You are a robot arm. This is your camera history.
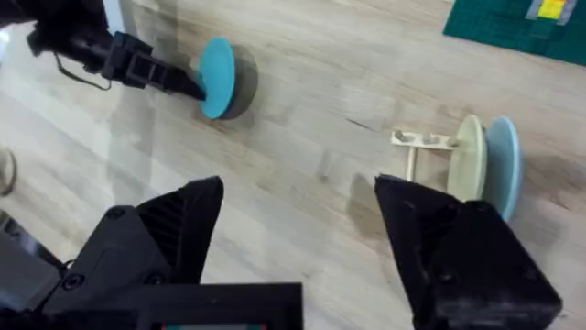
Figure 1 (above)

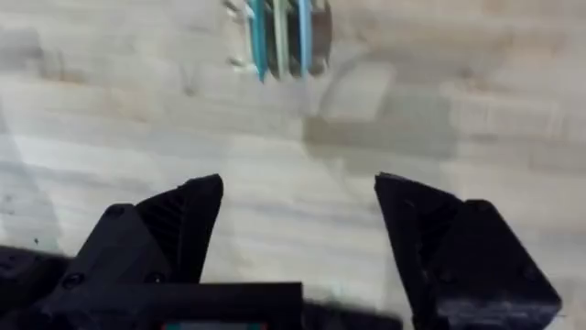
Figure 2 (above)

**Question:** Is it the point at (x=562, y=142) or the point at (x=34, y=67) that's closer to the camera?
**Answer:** Closer: the point at (x=562, y=142)

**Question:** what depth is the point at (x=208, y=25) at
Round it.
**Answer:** 46 cm or so.

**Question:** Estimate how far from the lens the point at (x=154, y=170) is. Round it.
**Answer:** The point at (x=154, y=170) sits about 52 cm away.

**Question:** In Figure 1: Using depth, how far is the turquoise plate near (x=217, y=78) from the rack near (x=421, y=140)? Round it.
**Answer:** Just about 29 cm.

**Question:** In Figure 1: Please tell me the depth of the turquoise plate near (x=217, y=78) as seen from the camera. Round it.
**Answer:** The turquoise plate near (x=217, y=78) sits about 48 cm away.

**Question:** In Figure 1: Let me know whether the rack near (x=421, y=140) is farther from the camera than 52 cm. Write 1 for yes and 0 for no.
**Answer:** 0

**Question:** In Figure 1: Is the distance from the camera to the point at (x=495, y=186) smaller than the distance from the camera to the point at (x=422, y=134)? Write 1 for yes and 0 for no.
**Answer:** 1

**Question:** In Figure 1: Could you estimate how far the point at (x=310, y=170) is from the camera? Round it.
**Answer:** 45 cm, roughly.

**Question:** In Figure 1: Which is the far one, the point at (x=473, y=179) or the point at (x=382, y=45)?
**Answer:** I think the point at (x=382, y=45).

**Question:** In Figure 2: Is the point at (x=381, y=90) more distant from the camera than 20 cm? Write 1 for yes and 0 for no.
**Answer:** 1

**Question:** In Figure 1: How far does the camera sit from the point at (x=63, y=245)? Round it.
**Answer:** About 63 cm from the camera.

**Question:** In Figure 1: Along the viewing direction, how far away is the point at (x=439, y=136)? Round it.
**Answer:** Somewhere near 38 cm.

